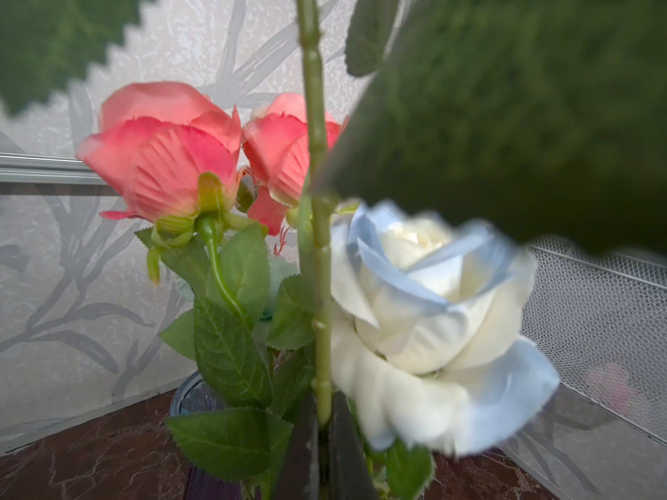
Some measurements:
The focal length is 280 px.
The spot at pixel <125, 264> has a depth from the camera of 46.2 cm.
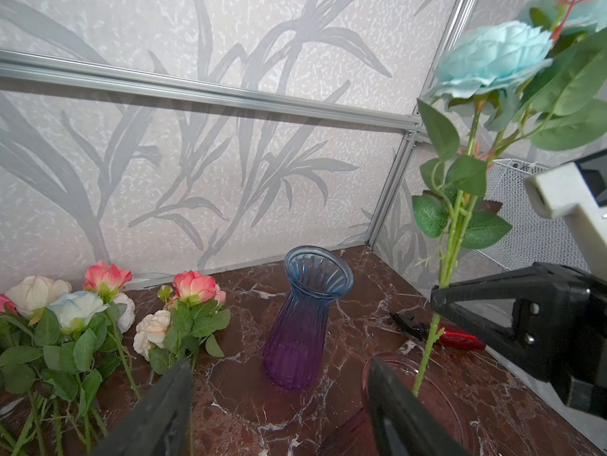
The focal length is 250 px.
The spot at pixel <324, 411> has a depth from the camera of 43.1 cm.
